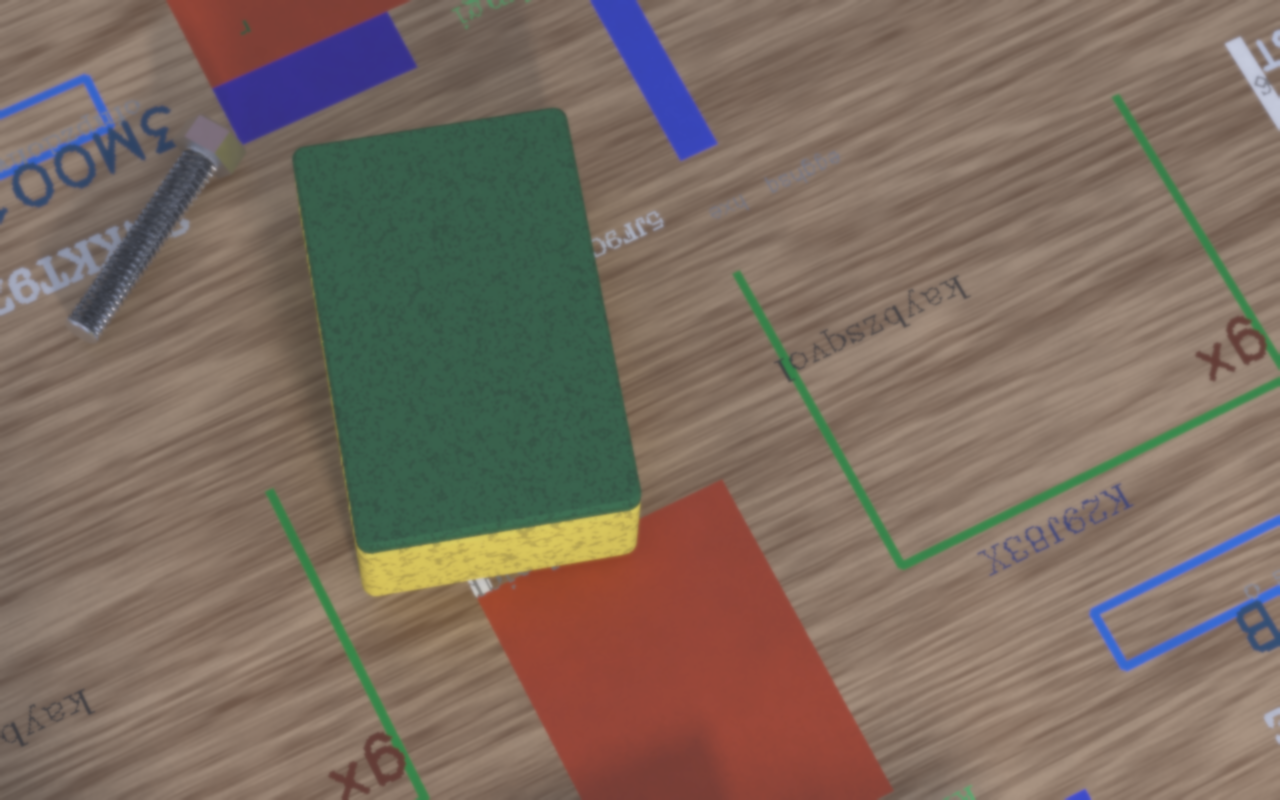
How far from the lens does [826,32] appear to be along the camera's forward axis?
0.921 m

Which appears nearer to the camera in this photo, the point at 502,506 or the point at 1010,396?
the point at 502,506

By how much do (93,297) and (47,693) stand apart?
101 mm

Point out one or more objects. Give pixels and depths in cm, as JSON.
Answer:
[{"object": "sponge", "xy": [467, 351], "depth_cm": 84.2}]

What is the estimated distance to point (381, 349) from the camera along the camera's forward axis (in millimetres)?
842

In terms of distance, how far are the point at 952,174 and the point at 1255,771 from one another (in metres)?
0.173

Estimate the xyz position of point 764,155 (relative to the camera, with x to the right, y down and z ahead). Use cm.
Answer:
(3.2, -6.4, 90.8)

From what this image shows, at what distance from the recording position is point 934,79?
0.917m

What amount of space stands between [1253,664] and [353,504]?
22.6 cm

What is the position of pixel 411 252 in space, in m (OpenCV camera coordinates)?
(-0.056, -0.036, 0.851)

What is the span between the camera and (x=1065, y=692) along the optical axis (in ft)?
2.820

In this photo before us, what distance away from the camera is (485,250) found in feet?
2.795

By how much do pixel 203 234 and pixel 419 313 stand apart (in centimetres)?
7.9

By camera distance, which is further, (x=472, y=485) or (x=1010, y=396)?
(x=1010, y=396)

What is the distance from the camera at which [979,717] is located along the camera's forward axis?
33.73 inches

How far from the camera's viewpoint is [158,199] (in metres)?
0.885

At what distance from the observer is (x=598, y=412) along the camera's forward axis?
0.838m
